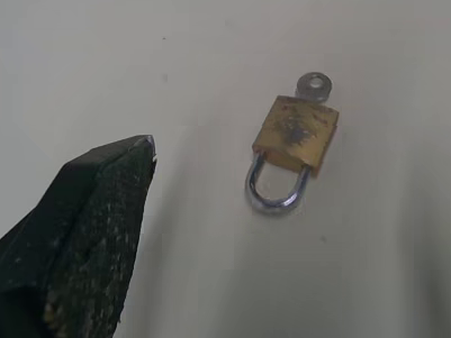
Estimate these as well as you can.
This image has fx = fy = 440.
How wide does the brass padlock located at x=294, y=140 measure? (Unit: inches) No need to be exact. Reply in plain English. For the brass padlock located at x=294, y=140, the width is 1 inch.
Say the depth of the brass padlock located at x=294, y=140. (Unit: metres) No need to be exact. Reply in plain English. The brass padlock located at x=294, y=140 has a depth from the camera of 0.15 metres.
